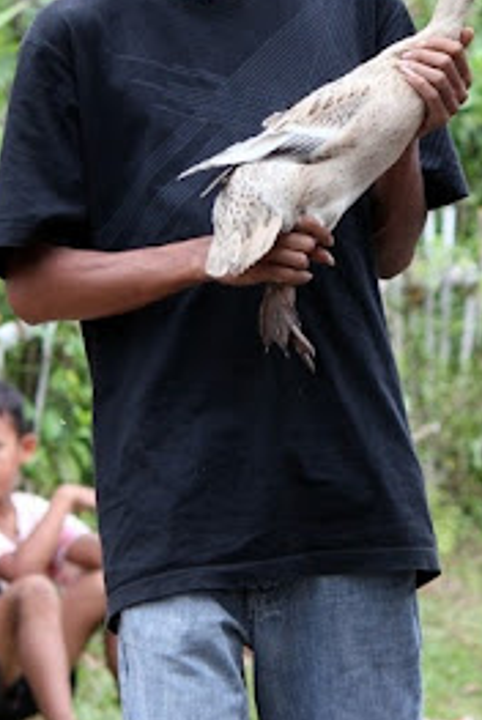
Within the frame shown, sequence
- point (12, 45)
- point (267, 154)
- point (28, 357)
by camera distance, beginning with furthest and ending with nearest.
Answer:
point (12, 45), point (28, 357), point (267, 154)

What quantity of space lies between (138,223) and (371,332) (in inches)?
13.6

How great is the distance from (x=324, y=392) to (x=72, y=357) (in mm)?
9155

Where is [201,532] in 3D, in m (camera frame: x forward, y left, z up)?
(6.15, 0.05, -0.22)

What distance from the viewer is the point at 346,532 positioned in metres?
6.20

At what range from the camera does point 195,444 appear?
6.19 meters

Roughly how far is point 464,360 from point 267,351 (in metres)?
12.0

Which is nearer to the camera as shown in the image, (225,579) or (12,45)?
(225,579)

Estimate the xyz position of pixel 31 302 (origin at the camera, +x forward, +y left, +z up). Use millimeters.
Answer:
(6390, 275, 76)

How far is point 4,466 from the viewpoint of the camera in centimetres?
1348

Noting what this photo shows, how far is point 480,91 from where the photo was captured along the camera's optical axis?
2010 cm

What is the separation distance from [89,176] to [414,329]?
1158 centimetres

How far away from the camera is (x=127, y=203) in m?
6.33

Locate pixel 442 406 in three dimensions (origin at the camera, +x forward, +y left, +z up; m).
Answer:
(17.93, -0.74, -0.17)

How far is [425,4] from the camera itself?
72.8 feet

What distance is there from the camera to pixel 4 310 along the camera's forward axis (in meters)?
15.0

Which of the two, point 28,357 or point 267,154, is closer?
point 267,154

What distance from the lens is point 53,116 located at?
6.28m

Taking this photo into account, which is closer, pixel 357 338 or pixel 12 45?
pixel 357 338

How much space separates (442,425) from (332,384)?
11.7 metres

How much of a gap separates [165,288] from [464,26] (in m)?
0.70

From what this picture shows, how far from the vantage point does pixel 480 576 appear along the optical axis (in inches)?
696

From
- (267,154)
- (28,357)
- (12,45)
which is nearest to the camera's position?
(267,154)
